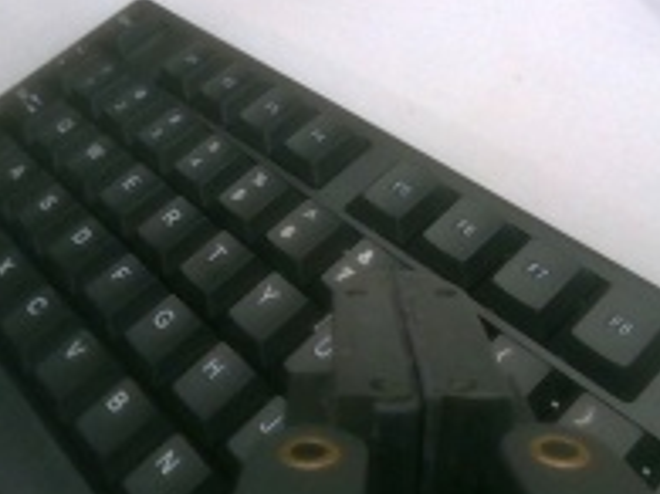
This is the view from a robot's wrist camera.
[INFO] the keyboard at 170,245 depth value: 17.4 cm
[INFO] sensor-to-pixel 103,390 distance: 15.4 cm
[INFO] deeper object, pixel 387,147 vs pixel 519,106: Pixel 519,106
[INFO] closer: pixel 421,197 or pixel 82,28: Pixel 421,197
